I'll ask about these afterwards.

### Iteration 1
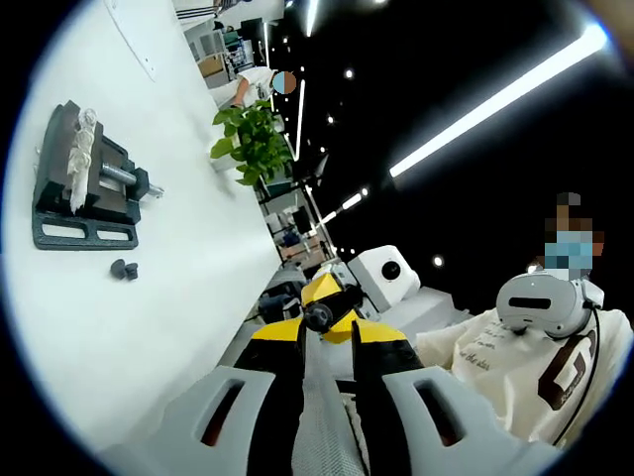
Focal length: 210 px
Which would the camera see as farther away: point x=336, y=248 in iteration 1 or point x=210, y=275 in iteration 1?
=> That would be point x=336, y=248 in iteration 1.

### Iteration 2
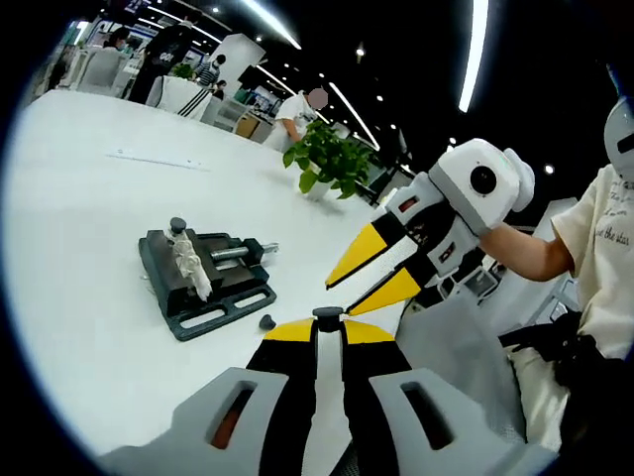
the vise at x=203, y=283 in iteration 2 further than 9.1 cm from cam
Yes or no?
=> Yes
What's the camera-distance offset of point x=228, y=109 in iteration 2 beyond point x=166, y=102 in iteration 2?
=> Just about 193.9 cm.

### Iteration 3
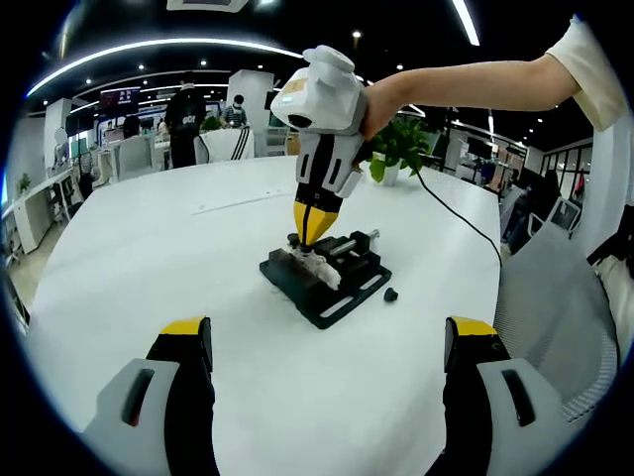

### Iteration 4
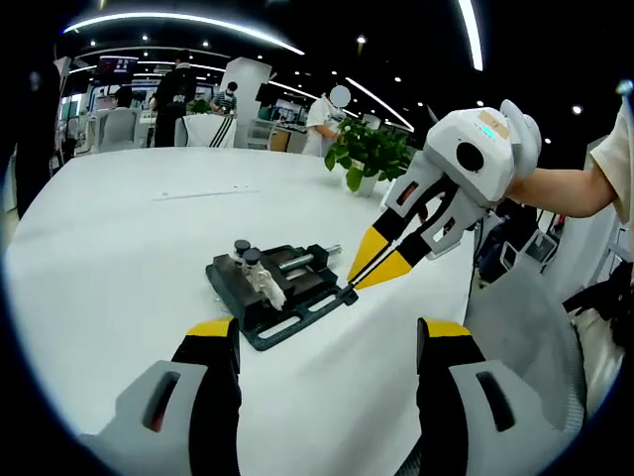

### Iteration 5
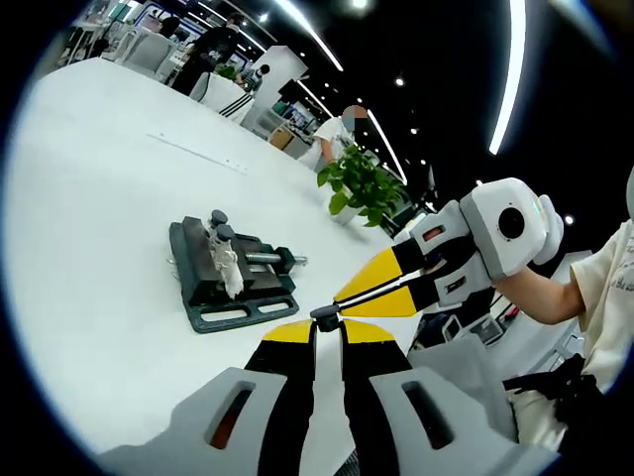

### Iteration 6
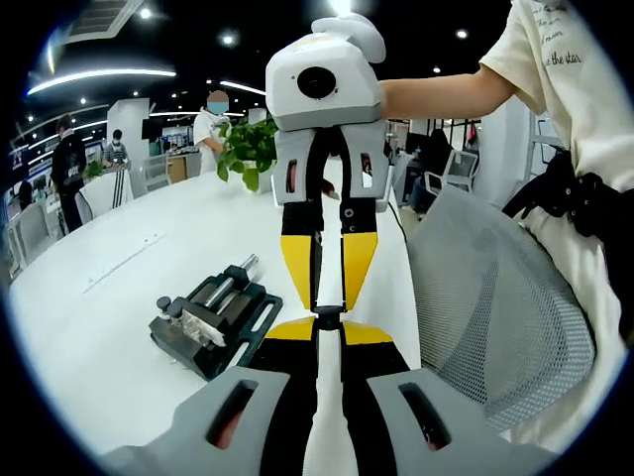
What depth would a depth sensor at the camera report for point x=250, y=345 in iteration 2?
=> 18.4 cm from the camera.
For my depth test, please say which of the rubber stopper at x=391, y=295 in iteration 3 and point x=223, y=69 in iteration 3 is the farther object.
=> Point x=223, y=69 in iteration 3, it's more distant.
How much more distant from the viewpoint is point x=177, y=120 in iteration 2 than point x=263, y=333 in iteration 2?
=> Point x=177, y=120 in iteration 2 is farther by 45.8 cm.
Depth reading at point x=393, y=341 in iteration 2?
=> Around 8.0 cm.
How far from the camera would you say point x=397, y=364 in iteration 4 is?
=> I'd say 19.9 cm.
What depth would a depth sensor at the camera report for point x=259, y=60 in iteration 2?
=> Its depth is about 364.1 cm.
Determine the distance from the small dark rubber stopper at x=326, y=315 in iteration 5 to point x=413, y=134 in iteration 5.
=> Around 536.2 cm.
